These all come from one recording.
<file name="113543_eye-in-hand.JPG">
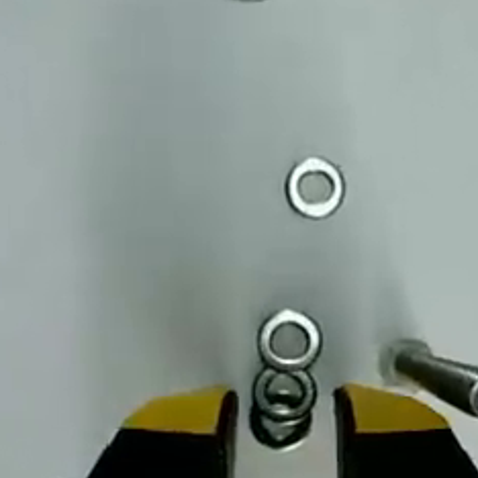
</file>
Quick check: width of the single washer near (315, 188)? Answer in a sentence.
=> That'd be about 1.8cm.
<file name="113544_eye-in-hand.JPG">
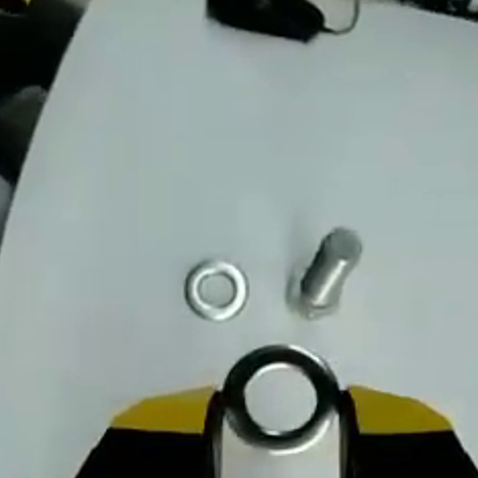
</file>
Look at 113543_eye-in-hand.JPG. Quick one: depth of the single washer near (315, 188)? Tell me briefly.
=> Roughly 13.8cm.
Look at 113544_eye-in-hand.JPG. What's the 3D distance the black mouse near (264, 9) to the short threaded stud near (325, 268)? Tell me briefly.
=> Close to 26.4cm.
